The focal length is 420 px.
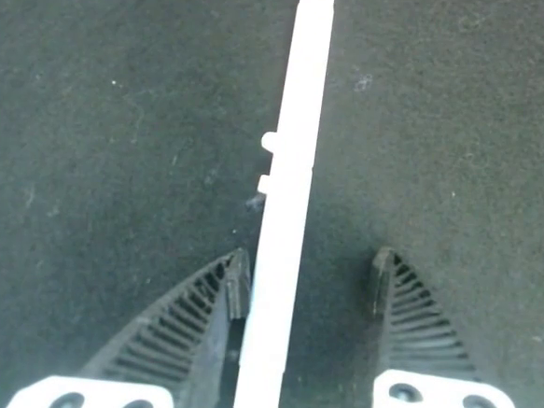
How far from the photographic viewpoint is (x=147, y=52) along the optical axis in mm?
163

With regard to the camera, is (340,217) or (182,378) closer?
(182,378)

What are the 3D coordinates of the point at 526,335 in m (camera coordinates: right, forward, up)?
(0.080, 0.136, -0.041)

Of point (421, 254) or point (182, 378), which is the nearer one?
point (182, 378)

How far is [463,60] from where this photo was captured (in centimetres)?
15.8

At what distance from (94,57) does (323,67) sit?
0.089 metres

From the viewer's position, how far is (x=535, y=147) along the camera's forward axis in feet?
0.492

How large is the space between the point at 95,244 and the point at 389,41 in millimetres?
131

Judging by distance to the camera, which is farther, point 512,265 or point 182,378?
point 512,265

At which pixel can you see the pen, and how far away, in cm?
[288, 188], 14.7 cm

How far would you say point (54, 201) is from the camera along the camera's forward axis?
0.151 meters

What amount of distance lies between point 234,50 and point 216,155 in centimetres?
4.3

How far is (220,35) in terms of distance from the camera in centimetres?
16.4

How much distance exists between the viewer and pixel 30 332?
0.140m

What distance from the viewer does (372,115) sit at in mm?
154

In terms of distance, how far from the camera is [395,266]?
0.115 metres

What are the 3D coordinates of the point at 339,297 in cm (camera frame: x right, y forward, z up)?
(2.2, 14.0, -3.1)

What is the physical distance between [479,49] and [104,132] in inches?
5.64
